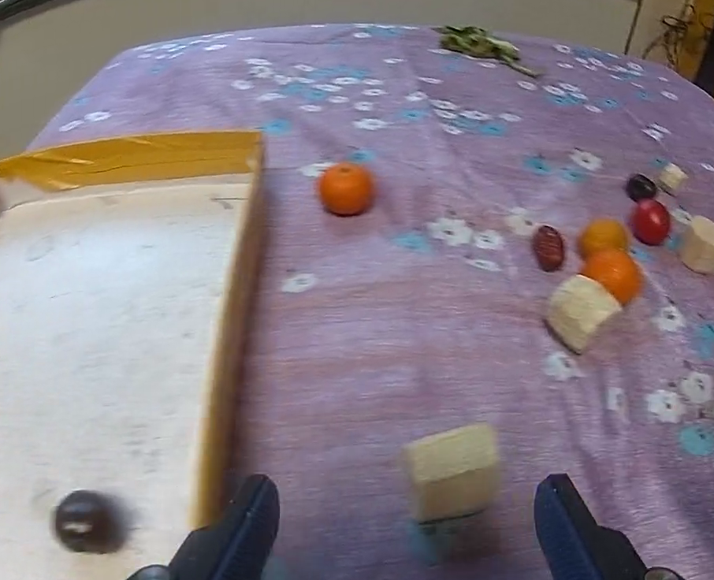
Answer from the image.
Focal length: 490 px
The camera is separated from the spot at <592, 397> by 20.6 centimetres.
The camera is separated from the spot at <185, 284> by 25.8 centimetres.
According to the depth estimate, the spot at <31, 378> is 20.8 centimetres from the camera.
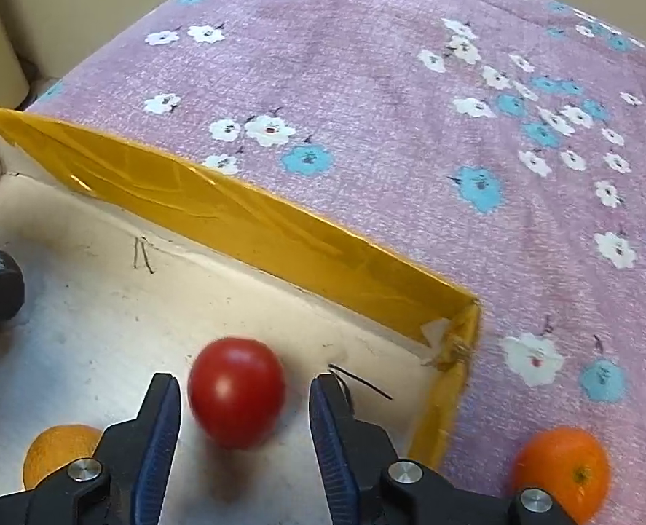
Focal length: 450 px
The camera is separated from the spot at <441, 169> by 21.0 centimetres.
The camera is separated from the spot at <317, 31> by 28.0 centimetres.
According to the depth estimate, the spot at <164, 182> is 14.9 centimetres from the camera.
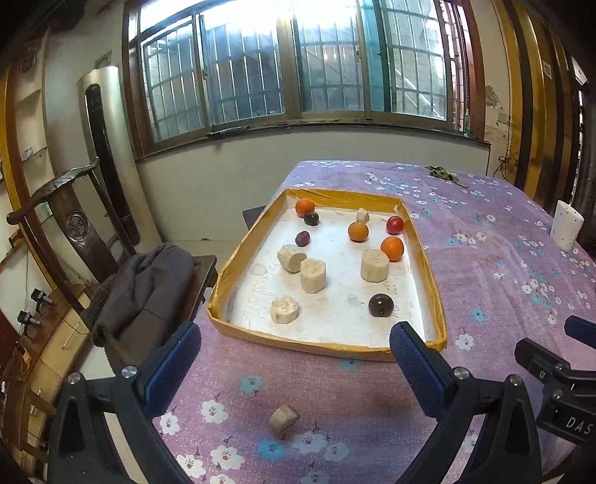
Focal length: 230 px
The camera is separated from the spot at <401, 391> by 16.2 centimetres.
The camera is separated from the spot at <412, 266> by 28.9 centimetres.
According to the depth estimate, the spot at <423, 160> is 121.9 centimetres from the camera.
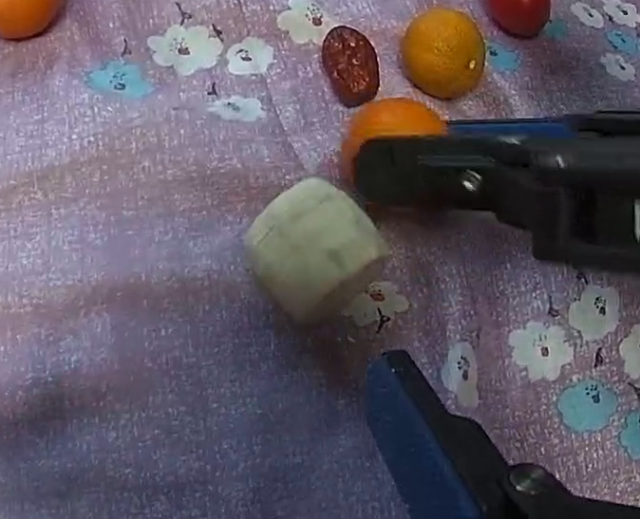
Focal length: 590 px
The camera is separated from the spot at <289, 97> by 19.8 centimetres.
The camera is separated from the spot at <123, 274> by 16.0 centimetres.
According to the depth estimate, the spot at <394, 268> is 17.7 centimetres from the camera.
